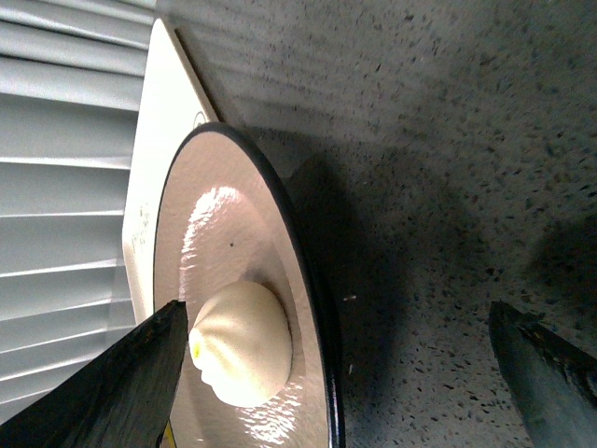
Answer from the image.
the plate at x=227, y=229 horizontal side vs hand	left
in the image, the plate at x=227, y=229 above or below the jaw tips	above
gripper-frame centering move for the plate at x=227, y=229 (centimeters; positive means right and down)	(-5.1, 4.0)
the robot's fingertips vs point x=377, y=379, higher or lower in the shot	higher
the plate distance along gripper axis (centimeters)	11.4
